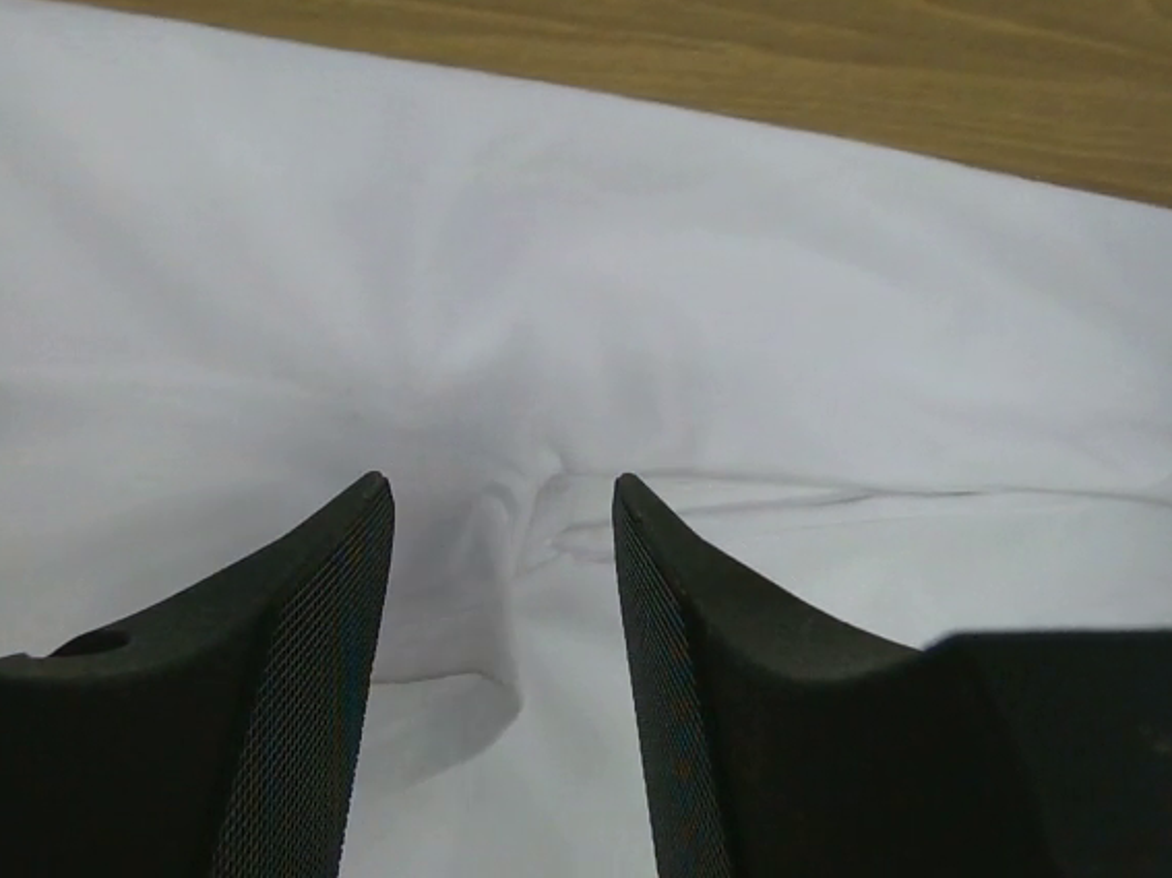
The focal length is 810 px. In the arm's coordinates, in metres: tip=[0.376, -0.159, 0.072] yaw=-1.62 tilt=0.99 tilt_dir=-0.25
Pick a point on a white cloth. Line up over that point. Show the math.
White cloth: at (199, 277)
Going straight down, the gripper lands at: (439, 485)
Error right in the picture ≈ -0.057 m
Error up in the picture ≈ 0.048 m
Picture right, in the arm's axes = (cos(yaw), sin(yaw)) = (cos(-1.62), sin(-1.62)) = (-0.049, -0.999)
Picture up, in the arm's axes = (-sin(yaw), cos(yaw)) = (0.999, -0.049)
Move = error right × picture right + error up × picture up = -0.057 × (-0.049, -0.999) + 0.048 × (0.999, -0.049) = (0.051, 0.055) m
Target = tip + move = (0.376, -0.159) + (0.051, 0.055) = (0.427, -0.104) m
Length of the move = √(0.051² + 0.055²) = 0.075 m
Already lined up (within 0.02 m)? 0.075 ≥ 0.02, so no
